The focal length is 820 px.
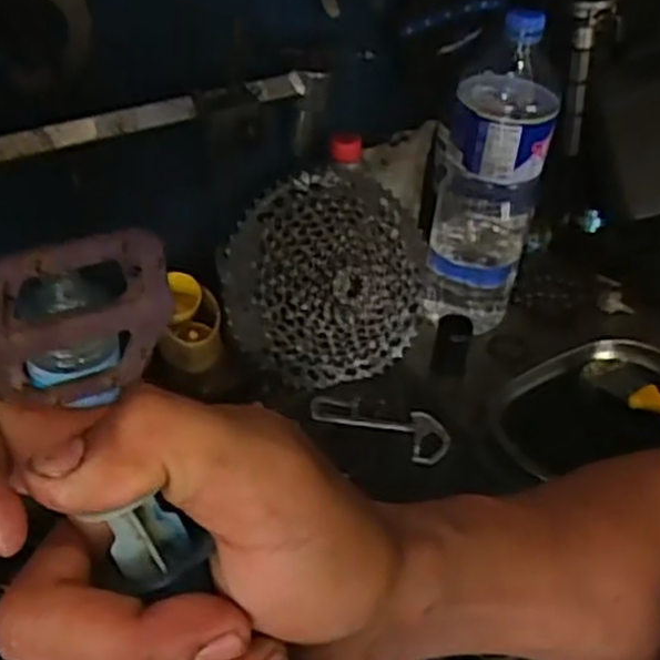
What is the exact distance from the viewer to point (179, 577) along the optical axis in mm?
199

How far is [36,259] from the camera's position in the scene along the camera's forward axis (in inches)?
14.59

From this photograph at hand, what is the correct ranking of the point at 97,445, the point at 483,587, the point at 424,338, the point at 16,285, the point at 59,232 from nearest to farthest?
1. the point at 97,445
2. the point at 483,587
3. the point at 16,285
4. the point at 59,232
5. the point at 424,338

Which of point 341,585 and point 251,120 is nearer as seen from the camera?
point 341,585

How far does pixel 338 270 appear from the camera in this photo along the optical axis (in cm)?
70.1

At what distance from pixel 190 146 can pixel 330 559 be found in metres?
0.495

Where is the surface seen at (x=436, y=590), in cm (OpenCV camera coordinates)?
(3.2, 7.8, 24.5)

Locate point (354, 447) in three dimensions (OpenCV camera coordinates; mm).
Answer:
(21, 100, 693)

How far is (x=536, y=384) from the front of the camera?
75.9 centimetres

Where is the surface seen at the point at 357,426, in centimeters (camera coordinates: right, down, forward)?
(2.5, 8.5, 72.2)

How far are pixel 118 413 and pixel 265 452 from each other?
35 mm

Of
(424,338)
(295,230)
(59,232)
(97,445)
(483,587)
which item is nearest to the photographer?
(97,445)

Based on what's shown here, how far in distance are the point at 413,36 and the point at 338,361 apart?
0.302 meters

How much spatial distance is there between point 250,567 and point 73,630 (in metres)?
0.042

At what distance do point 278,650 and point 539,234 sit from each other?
0.775m

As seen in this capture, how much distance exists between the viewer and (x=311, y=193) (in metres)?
0.727

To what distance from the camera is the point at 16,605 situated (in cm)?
19.1

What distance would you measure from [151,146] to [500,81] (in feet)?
1.048

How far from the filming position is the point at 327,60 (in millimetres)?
681

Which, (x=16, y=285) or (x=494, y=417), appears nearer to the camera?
(x=16, y=285)

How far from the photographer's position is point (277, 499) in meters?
0.194

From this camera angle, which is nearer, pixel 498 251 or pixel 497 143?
pixel 497 143

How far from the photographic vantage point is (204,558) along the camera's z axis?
20.2 cm
